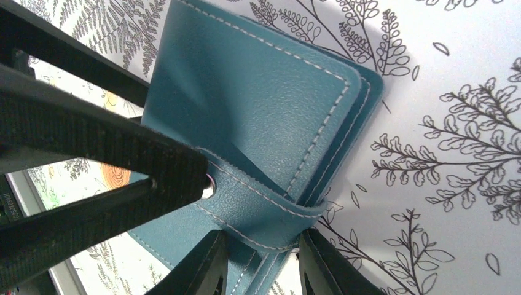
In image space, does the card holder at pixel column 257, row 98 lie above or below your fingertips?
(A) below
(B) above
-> B
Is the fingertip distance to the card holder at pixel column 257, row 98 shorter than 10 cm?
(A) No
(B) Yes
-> B
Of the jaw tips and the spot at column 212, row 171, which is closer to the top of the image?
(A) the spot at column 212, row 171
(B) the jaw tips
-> A
